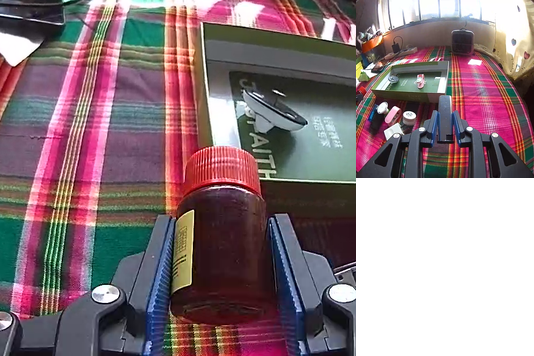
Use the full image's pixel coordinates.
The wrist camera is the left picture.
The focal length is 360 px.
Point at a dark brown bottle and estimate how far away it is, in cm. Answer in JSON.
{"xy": [223, 249], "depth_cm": 9.6}
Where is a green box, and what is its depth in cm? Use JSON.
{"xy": [348, 54], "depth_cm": 29.5}
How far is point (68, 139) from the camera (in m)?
0.208
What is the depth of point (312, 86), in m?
0.294
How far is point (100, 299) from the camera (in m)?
0.074
